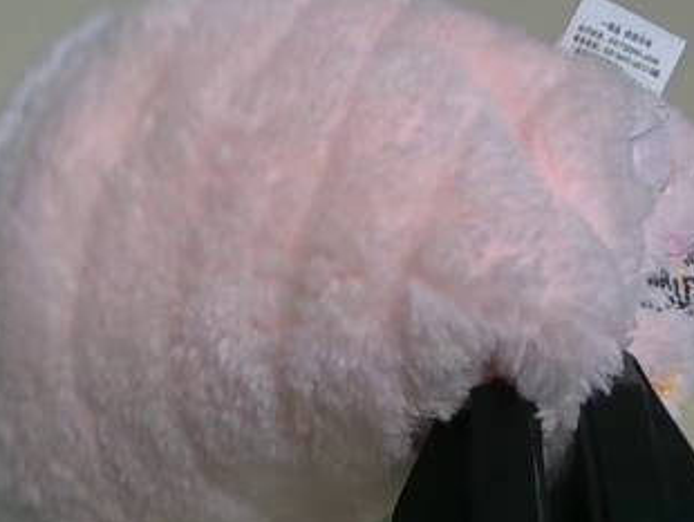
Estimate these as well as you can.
Which is at a greater distance from the camera, the point at (25, 460) or the point at (466, 256)? Return JSON. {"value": "point at (25, 460)"}
Between the point at (294, 395) and the point at (148, 187), what's the distance (cm)? Return JSON. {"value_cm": 3.2}
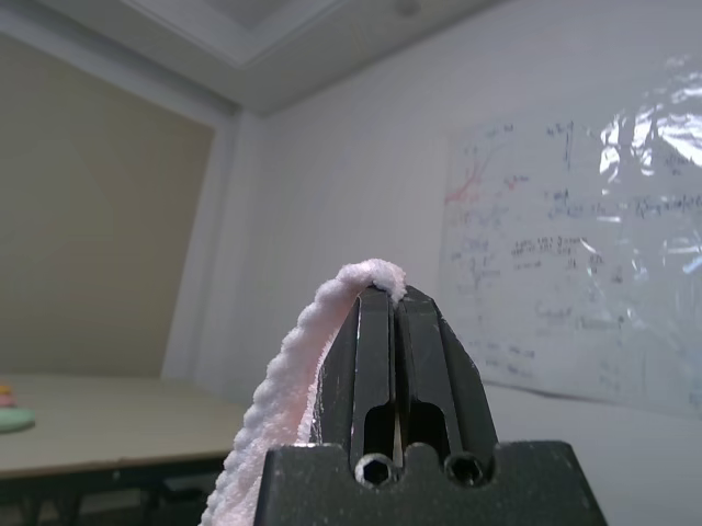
Which is at a greater distance from the camera, the point at (532, 93) or the point at (219, 156)? Return JSON. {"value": "point at (219, 156)"}
Between the point at (66, 248) and the point at (493, 326), what's the distance (cm)? Return JSON. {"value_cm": 189.4}
